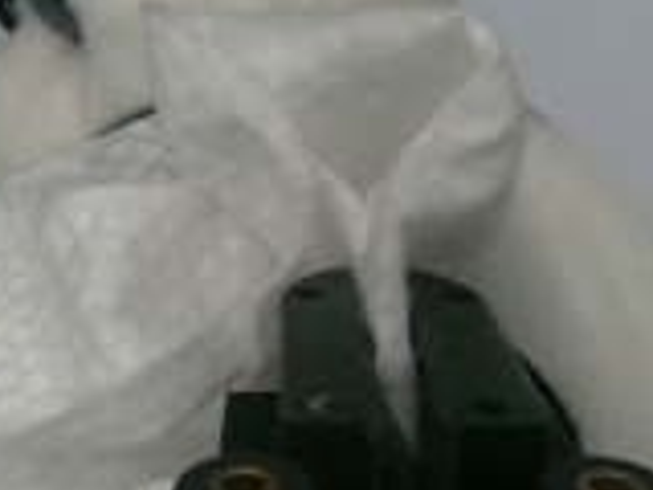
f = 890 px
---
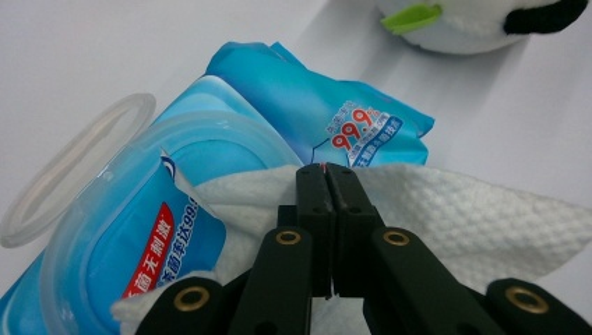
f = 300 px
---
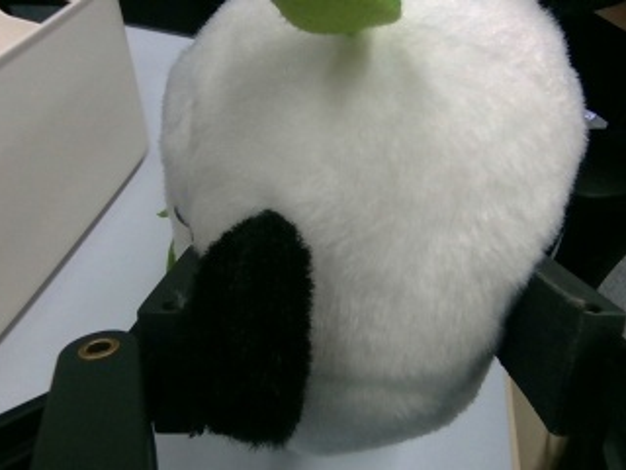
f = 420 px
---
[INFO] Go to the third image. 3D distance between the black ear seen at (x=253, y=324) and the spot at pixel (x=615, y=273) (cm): 143.5
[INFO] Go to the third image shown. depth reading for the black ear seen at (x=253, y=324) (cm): 6.4
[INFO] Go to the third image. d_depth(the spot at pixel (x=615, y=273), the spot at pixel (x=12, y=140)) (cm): 97.7
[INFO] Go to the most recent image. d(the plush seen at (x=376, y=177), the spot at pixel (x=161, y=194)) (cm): 30.6
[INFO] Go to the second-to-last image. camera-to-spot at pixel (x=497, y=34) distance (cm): 17.2
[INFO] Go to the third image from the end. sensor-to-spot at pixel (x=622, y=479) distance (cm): 7.2
